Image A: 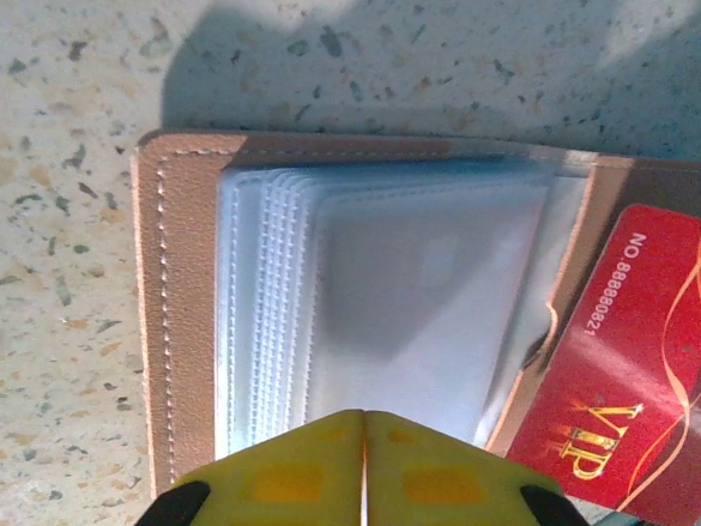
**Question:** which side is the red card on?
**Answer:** right

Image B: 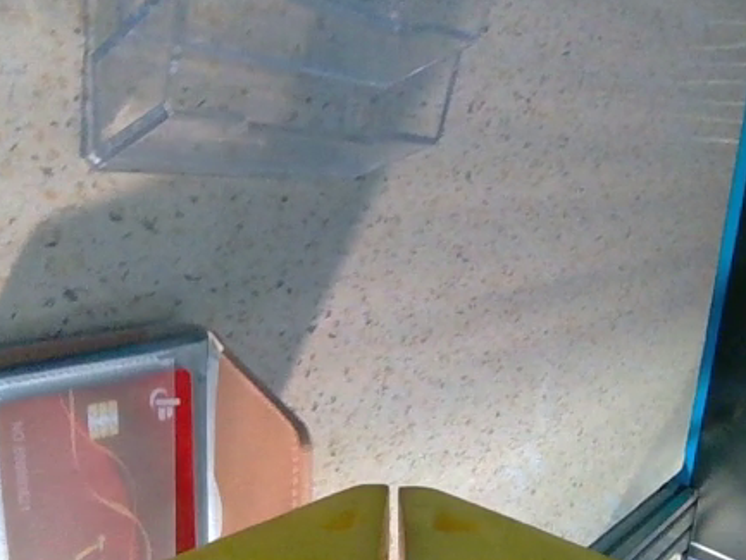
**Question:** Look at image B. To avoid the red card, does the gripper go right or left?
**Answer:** right

